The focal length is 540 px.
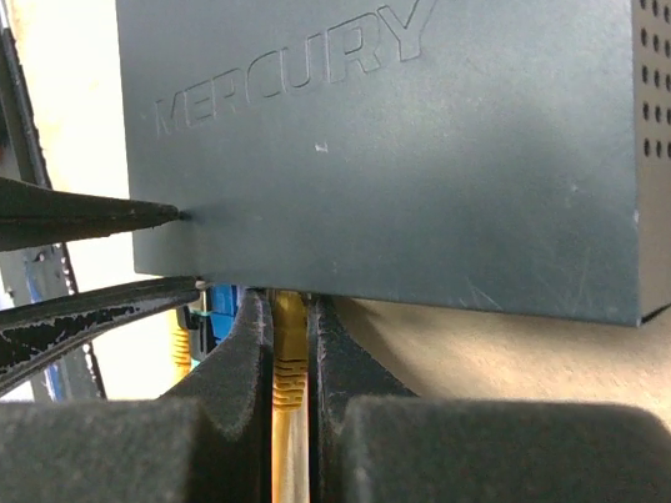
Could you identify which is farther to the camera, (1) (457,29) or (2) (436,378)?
(2) (436,378)

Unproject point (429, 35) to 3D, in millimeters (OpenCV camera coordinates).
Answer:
(16, -37, 92)

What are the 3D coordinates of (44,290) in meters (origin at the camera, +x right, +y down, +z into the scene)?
(-0.184, 0.025, 0.330)

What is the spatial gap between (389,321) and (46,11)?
288mm

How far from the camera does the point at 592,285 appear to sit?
78 mm

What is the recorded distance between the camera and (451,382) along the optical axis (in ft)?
0.42

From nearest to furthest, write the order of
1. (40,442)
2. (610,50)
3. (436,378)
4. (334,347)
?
(40,442) → (610,50) → (334,347) → (436,378)

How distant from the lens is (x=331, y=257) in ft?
0.37

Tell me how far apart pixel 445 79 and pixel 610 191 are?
0.03 meters

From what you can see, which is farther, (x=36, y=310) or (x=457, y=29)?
(x=36, y=310)

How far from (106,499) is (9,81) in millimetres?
403

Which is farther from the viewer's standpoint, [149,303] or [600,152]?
[149,303]

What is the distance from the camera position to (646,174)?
0.08 m

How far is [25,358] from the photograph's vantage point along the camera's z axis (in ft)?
0.35

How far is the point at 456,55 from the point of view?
0.293ft

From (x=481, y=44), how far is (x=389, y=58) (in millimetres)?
19

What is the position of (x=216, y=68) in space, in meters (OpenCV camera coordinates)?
(-0.031, -0.048, 0.138)

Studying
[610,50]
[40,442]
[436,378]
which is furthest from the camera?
[436,378]

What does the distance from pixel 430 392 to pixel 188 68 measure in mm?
107

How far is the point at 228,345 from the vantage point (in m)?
0.10

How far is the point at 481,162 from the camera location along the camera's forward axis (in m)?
0.09

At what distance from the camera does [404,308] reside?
134 millimetres
